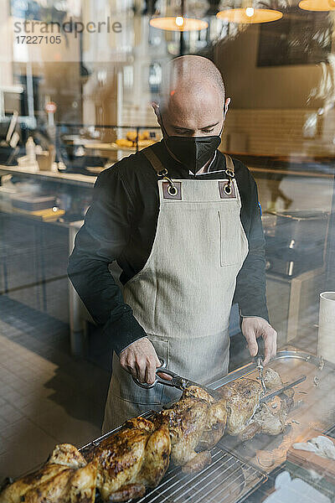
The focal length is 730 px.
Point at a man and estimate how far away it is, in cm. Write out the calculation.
Position in the image: (174, 247)
Endpoints: (154, 408), (197, 56)
Size in pixels = √((197 − 154)² + (408 − 56)²) = 355 px
True size ≈ 87.1 cm
Distance = focal length × true size / size in pixels = 730 × 87.1 / 355 = 179.1 cm
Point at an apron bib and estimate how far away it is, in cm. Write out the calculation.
Position in the image: (183, 290)
Endpoints: (151, 408), (226, 157)
Size in pixels = √((226 − 151)² + (408 − 157)²) = 262 px
True size ≈ 64.6 cm
Distance = focal length × true size / size in pixels = 730 × 64.6 / 262 = 180.0 cm
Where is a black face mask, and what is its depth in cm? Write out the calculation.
Position in the image: (192, 148)
Endpoints: (165, 144), (214, 152)
Size in pixels = √((214 − 165)² + (152 − 144)²) = 50 px
True size ≈ 11.8 cm
Distance = focal length × true size / size in pixels = 730 × 11.8 / 50 = 172.3 cm
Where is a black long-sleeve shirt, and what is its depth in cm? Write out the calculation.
Position in the image: (136, 235)
Endpoints: (69, 260), (259, 211)
Size in pixels = √((259 − 69)² + (260 − 211)²) = 196 px
True size ≈ 48.4 cm
Distance = focal length × true size / size in pixels = 730 × 48.4 / 196 = 180.3 cm
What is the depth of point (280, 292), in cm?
227.9
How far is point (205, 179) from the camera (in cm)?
176.5
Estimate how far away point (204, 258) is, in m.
1.75
